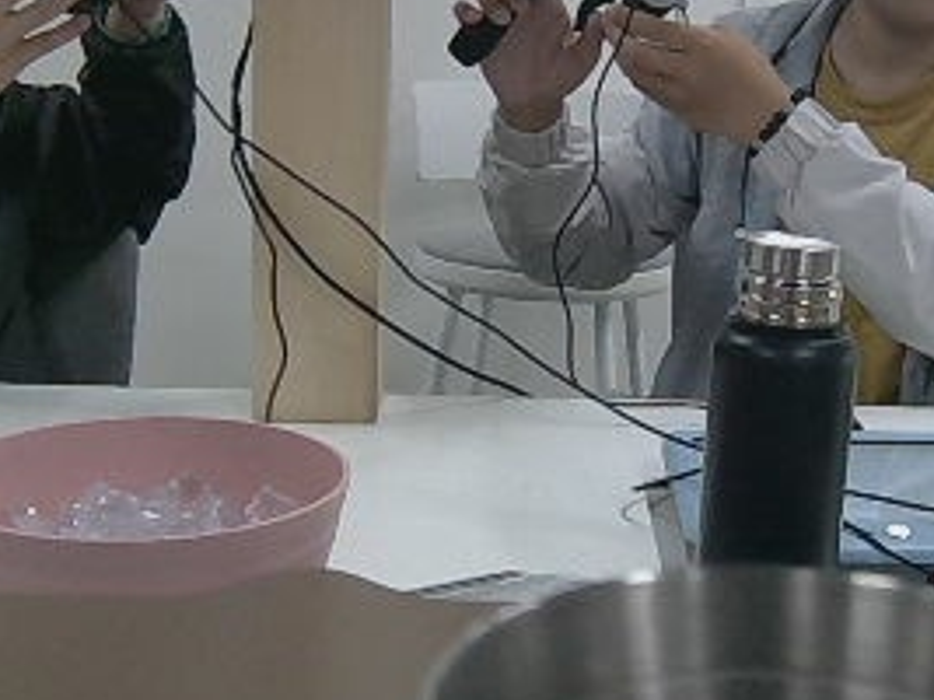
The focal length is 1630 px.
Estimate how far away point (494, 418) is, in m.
1.270
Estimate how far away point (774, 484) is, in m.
0.773
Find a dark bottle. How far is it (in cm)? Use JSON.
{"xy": [778, 407], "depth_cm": 76.4}
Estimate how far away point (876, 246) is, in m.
1.282
